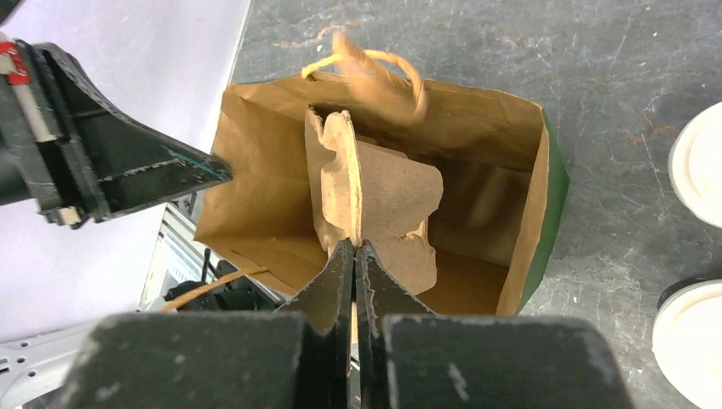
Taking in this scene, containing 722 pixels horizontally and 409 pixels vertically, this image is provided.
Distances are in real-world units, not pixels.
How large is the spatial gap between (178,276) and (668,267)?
30.80 inches

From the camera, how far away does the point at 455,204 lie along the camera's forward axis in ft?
1.351

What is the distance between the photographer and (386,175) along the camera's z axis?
0.496 feet

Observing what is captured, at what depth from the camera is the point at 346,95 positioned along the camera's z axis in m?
0.233

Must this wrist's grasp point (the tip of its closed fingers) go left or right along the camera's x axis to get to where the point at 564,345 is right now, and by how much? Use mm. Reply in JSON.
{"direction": "right", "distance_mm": 19}

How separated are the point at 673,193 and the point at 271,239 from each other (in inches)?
14.20

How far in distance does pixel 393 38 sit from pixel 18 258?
0.704m

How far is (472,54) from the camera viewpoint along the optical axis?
432mm

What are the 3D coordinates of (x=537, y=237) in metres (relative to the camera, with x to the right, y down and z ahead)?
(0.087, 0.015, 0.180)

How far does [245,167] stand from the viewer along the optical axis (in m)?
0.276

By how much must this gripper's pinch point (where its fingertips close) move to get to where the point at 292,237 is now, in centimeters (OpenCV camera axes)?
(-5.4, 1.0, 15.9)

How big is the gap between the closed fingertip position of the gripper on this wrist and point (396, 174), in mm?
35

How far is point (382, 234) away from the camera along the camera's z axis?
15.4cm

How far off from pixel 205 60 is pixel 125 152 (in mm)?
562

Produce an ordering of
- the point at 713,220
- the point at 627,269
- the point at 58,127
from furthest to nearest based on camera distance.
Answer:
the point at 627,269 → the point at 713,220 → the point at 58,127

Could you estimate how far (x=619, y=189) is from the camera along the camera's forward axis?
0.354 meters

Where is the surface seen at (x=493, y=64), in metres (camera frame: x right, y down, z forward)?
(0.154, -0.162, 0.419)

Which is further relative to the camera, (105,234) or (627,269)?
(105,234)

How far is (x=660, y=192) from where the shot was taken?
0.337 m

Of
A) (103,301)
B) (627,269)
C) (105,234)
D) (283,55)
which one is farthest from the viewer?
(103,301)

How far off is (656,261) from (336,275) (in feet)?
1.211

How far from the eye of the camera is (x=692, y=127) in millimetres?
244

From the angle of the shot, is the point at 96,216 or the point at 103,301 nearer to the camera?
the point at 96,216

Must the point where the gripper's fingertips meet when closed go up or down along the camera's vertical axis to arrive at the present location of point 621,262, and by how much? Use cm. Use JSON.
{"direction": "down", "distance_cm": 3.8}

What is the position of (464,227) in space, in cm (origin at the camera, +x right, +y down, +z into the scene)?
(11.6, 2.4, 40.7)

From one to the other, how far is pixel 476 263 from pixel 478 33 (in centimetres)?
26.6
